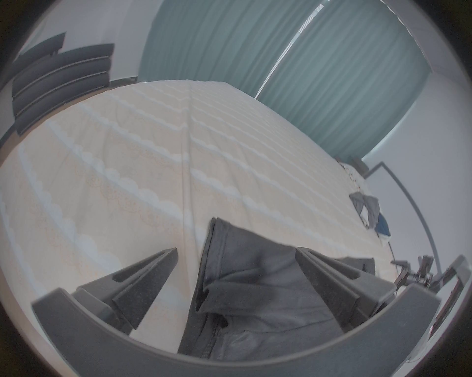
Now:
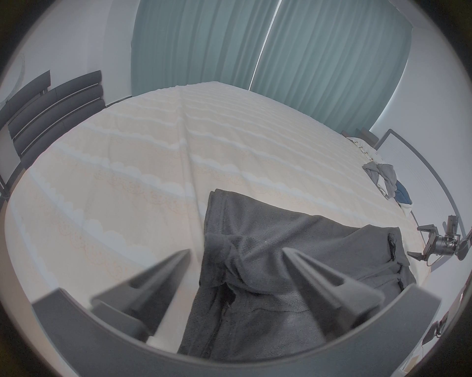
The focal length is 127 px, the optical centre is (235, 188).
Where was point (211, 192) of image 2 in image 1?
[212, 219]
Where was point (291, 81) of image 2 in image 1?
[298, 98]
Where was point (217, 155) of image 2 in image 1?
[221, 175]
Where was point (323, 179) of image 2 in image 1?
[314, 209]
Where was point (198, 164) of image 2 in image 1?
[202, 183]
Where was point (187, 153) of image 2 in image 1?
[192, 167]
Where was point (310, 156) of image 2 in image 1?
[305, 183]
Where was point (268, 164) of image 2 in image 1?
[267, 190]
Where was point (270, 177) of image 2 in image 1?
[268, 205]
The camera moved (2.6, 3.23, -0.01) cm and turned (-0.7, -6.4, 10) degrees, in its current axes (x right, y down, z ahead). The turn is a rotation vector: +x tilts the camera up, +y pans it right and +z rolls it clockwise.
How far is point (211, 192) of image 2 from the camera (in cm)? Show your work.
Same point in image 1: (212, 219)
Lens distortion: small
With the camera's turn undone = (212, 219) rotated by (0.7, 6.4, -10) degrees = (232, 219)
Disparity in y = 219 - 192 = 27 px
Pixels from centre = 219 - 188 = 31 px
Depth = (focal length * move down - pixels from centre * move ahead) / disparity = (127 * 3.23 - 31 * (-0.01)) / 27 = (410.21 - (-0.31)) / 27 = 410.52 / 27 = 15.2 cm
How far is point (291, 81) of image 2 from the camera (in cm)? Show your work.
Same point in image 1: (298, 98)
Lens distortion: too large to triangulate
Depth ≈ 101.4 cm
